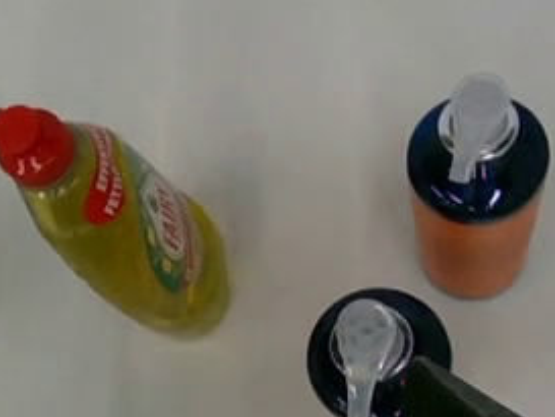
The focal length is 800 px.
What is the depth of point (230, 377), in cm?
45.9
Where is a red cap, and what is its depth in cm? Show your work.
Location: (33, 143)
Edge pixels: (22, 106), (47, 183)
Span in the image = √((47 − 22)² + (183 − 106)²) = 81 px
True span ≈ 3.1 cm
Distance from the camera = focal length × true span / span in the image = 800 × 3.1 / 81 = 30.6 cm
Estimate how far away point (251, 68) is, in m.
0.515
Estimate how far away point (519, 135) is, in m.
0.301
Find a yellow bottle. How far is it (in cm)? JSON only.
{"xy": [125, 228], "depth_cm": 34.5}
